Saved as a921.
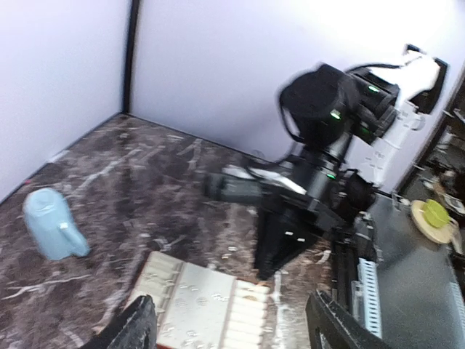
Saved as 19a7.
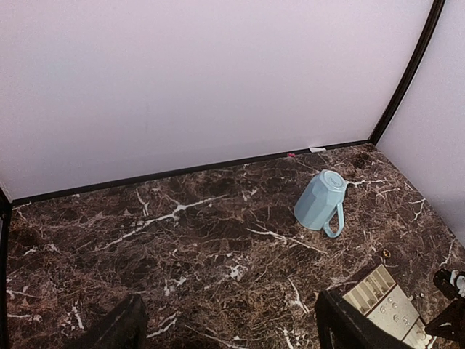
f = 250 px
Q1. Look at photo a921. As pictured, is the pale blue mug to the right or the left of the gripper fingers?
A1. Left

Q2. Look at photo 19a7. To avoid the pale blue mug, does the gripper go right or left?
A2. Left

